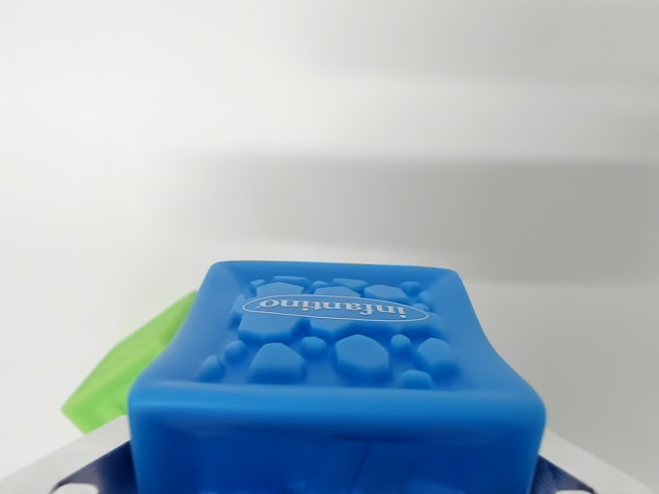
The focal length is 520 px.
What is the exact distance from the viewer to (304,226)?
252 millimetres

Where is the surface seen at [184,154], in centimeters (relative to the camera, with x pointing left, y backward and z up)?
(7.1, -24.2, 4.4)

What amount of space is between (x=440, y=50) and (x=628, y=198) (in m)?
0.112

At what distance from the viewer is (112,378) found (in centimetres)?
21.9

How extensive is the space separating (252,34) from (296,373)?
191 millimetres

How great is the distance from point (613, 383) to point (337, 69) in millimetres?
212

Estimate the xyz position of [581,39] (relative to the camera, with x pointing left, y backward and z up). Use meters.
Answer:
(-0.105, -0.226, 0.090)

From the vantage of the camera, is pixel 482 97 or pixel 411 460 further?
pixel 482 97

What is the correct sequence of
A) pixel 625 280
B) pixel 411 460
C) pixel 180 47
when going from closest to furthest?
1. pixel 411 460
2. pixel 180 47
3. pixel 625 280

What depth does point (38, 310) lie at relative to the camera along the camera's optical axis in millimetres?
265

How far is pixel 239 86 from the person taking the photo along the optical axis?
0.766 feet

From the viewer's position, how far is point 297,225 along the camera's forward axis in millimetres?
252

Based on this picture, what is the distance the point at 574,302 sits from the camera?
26.1 centimetres

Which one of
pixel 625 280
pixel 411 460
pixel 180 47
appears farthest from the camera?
pixel 625 280

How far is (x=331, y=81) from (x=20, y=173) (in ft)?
0.495

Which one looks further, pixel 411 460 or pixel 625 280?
pixel 625 280

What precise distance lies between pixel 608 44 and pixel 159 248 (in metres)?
0.224

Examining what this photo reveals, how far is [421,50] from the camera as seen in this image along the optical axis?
0.228 m

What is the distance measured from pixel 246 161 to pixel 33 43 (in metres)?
0.104

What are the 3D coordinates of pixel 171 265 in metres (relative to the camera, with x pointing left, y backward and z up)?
(0.082, -0.258, -0.008)

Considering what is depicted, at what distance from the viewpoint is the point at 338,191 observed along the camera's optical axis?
24.7cm

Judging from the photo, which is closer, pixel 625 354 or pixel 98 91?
pixel 98 91

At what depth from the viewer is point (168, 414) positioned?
0.231 ft
